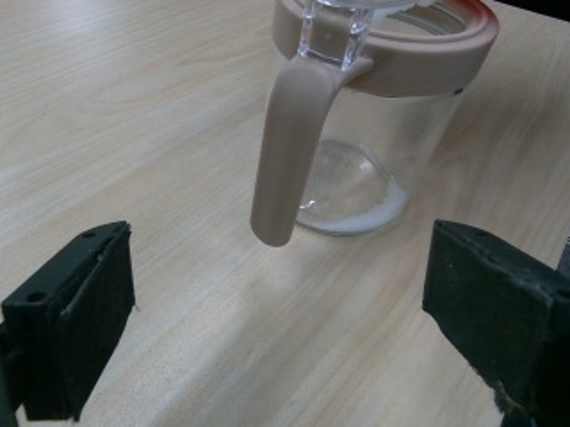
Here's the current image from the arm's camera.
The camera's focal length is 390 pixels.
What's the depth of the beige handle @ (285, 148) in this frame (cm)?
12.0 cm.
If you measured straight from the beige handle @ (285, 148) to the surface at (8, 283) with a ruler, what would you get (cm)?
12.4 cm.
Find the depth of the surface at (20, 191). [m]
0.177 m.
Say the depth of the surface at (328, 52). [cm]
11.2 cm.
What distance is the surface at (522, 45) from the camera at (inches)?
14.9 in.
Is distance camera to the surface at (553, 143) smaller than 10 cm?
No.
